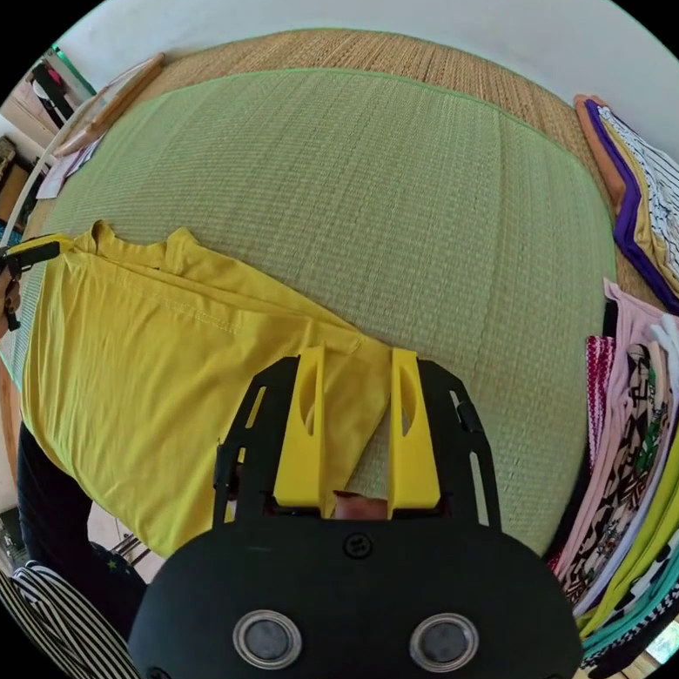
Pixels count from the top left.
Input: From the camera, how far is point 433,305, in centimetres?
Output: about 22.1 centimetres
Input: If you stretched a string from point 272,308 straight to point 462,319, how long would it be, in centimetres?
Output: about 18.0 centimetres
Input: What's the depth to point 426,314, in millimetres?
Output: about 220 millimetres
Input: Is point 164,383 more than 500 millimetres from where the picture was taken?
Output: no
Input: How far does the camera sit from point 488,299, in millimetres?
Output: about 216 millimetres
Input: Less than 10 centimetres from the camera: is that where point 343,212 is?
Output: no
